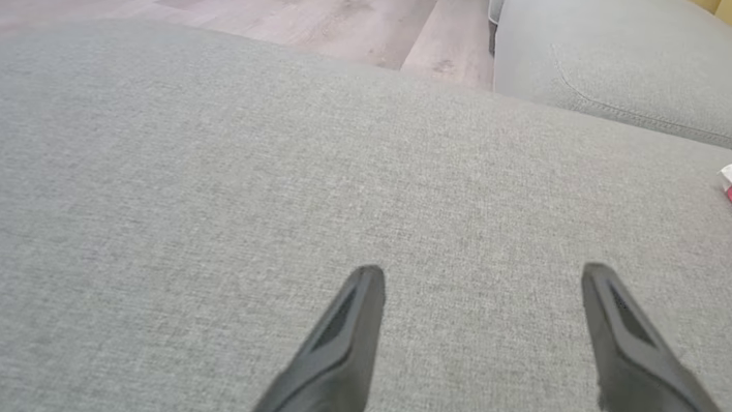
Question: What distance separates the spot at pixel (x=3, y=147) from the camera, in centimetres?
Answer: 26.0

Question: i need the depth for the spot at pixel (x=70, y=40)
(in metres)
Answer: 0.385

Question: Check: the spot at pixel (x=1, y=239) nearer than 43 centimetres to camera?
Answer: yes

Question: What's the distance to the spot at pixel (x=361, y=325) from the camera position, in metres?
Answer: 0.089

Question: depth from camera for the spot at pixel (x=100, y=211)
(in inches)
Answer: 8.8

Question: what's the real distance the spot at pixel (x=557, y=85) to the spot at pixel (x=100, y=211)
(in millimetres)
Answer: 544

